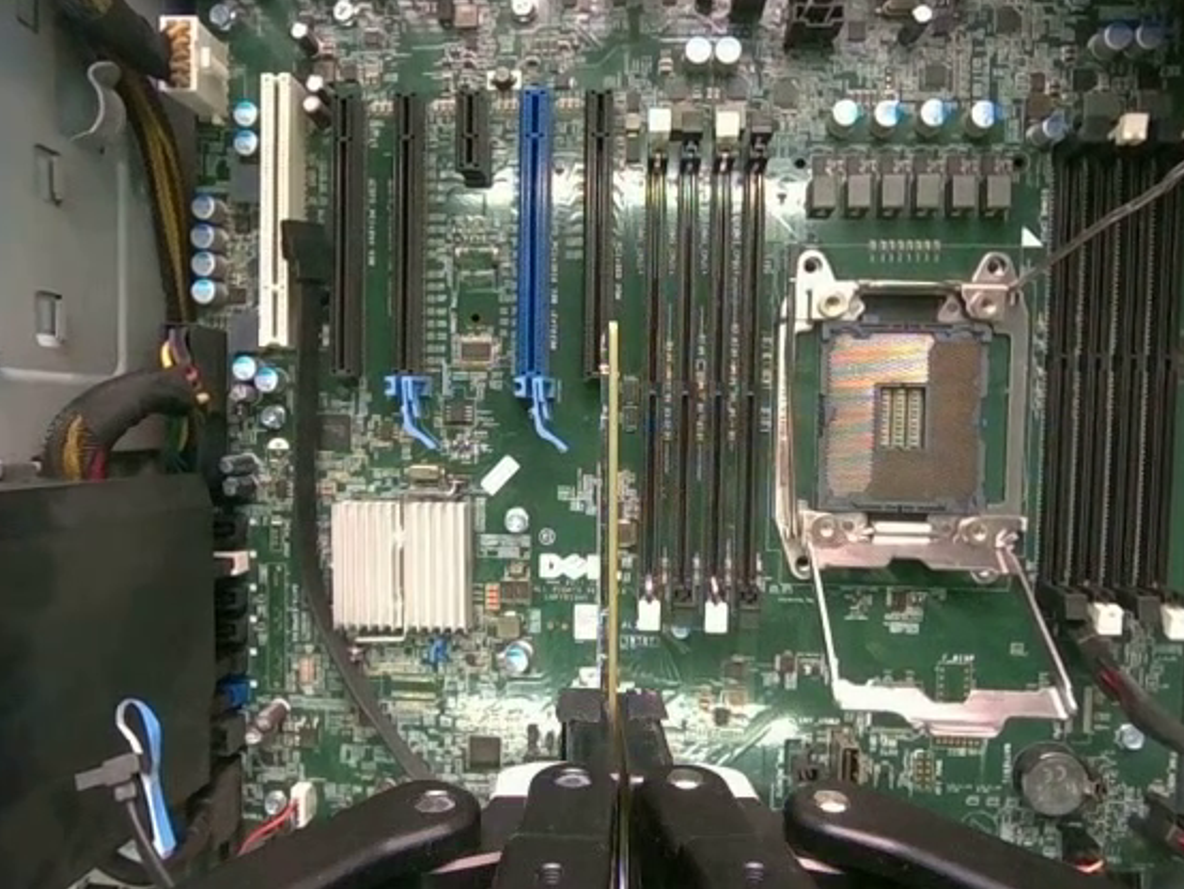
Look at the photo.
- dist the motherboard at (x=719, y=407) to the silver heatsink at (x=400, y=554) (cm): 11.3
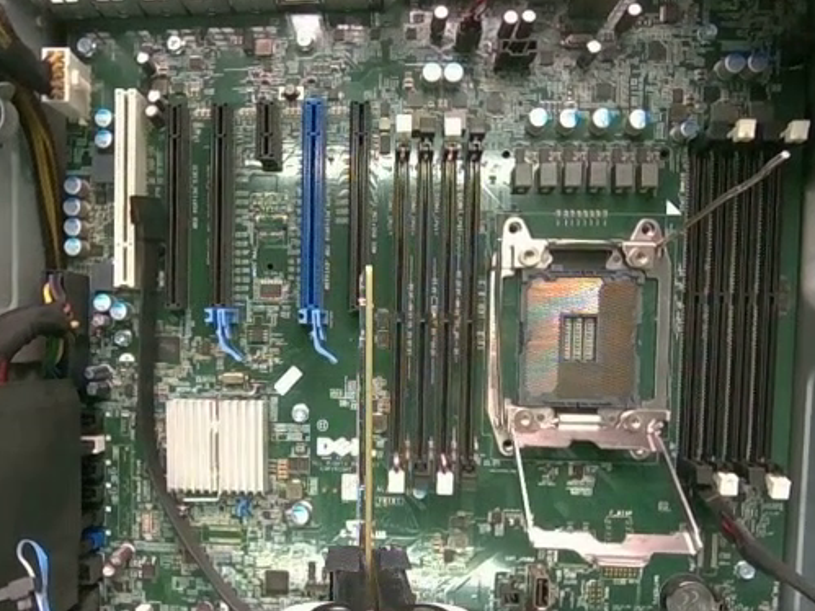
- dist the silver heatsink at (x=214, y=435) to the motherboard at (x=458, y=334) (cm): 11.6
